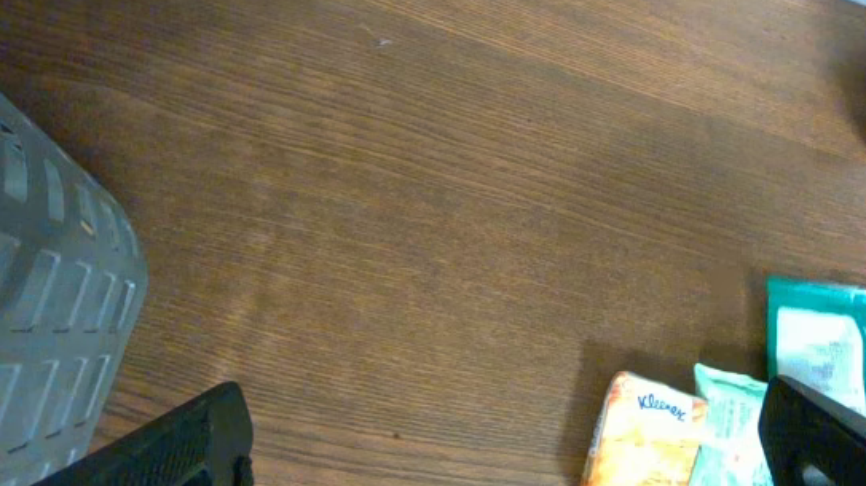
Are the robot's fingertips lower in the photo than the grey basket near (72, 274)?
Yes.
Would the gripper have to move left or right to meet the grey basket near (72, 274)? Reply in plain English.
For the grey basket, it's left.
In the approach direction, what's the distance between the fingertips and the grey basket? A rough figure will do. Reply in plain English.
About 9 cm, forward only.
